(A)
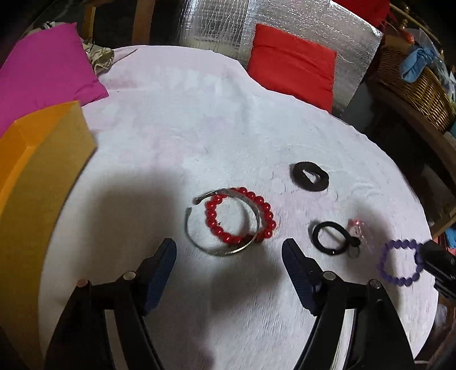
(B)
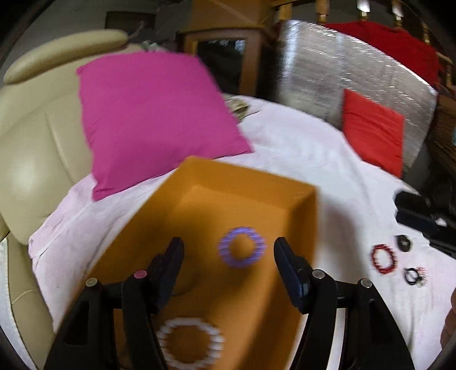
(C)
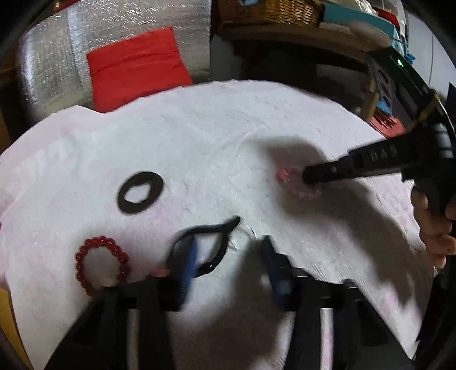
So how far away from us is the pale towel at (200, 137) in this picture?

Roughly 22.6 cm.

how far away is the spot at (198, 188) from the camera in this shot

Close to 16.2 cm.

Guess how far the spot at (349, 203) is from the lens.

The spot at (349, 203) sits about 15.5 cm away.

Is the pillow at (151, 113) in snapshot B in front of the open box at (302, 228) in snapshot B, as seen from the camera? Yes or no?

no

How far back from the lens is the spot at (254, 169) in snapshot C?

About 18.0 cm.

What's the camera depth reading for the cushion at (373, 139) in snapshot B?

Maybe 57.7 cm.

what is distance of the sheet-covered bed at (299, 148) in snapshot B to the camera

I'd estimate 48.5 cm.

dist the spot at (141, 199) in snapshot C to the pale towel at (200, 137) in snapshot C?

Around 11.9 cm, point to point.

